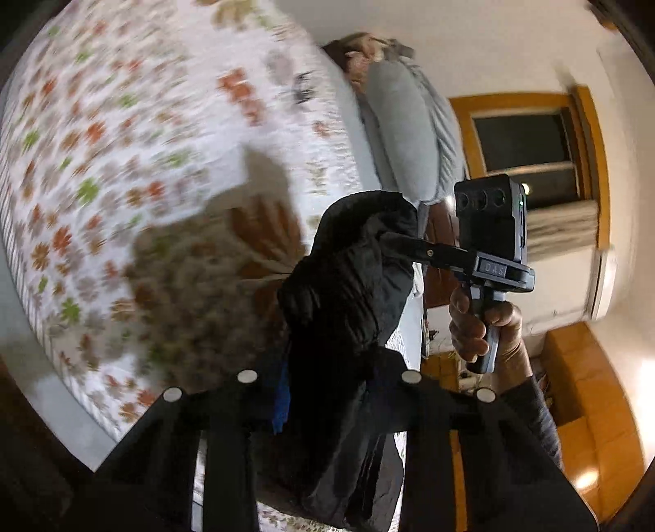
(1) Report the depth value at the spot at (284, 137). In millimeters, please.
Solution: about 315 mm
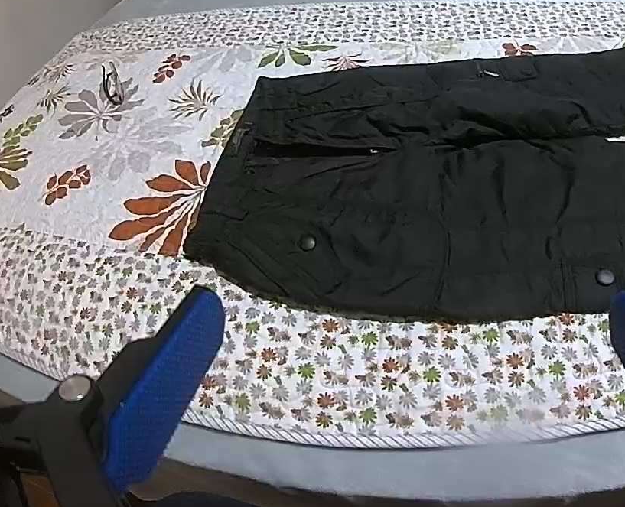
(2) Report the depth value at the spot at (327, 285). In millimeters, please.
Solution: about 408 mm
